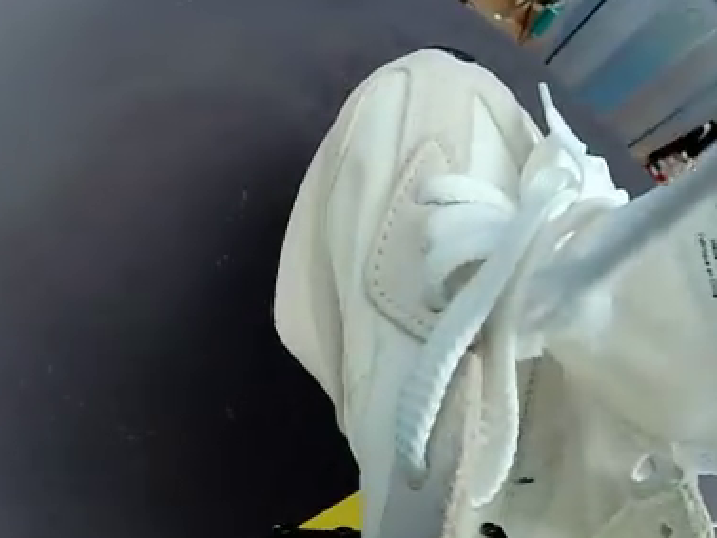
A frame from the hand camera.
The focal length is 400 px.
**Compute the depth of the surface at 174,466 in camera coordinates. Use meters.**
I'd say 0.170 m.

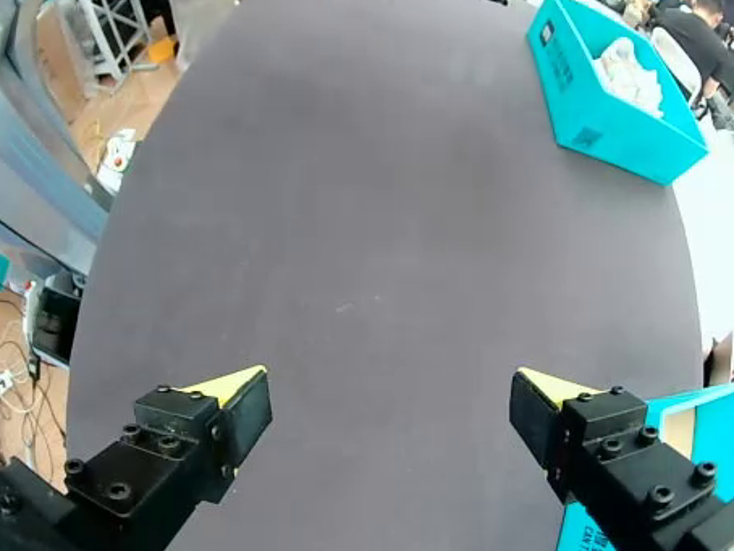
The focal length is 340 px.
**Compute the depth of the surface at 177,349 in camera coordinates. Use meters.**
I'd say 0.331 m.

